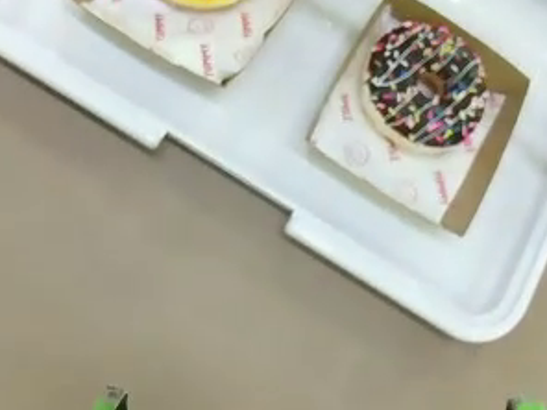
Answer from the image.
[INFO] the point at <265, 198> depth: 46 cm
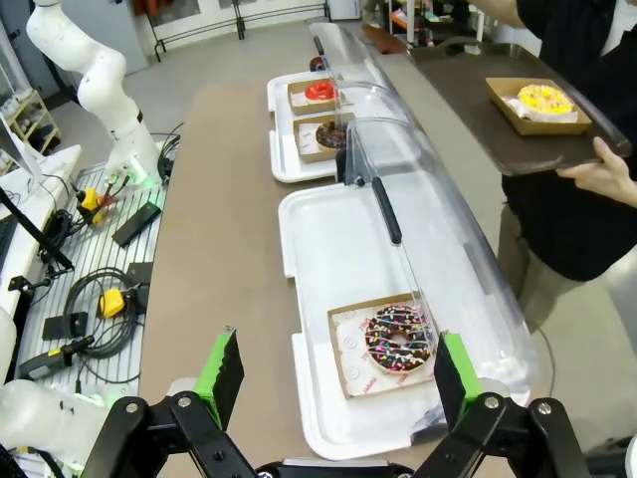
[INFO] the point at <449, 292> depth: 52 cm
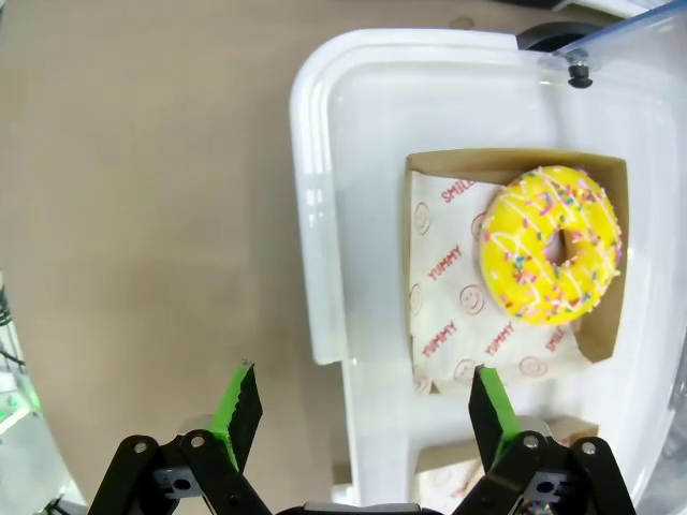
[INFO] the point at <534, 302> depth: 20 cm
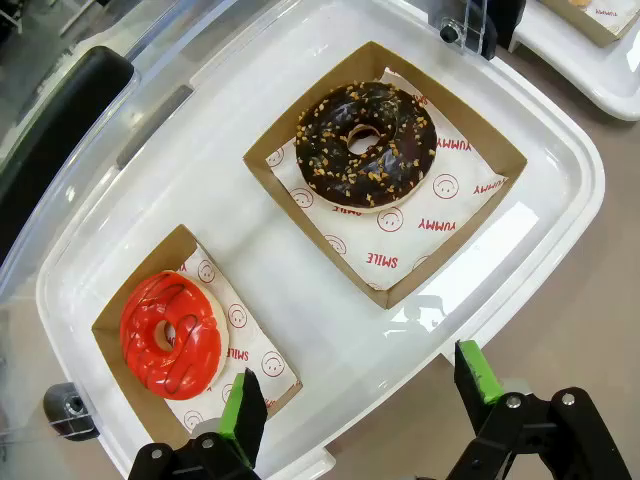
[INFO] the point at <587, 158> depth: 20 cm
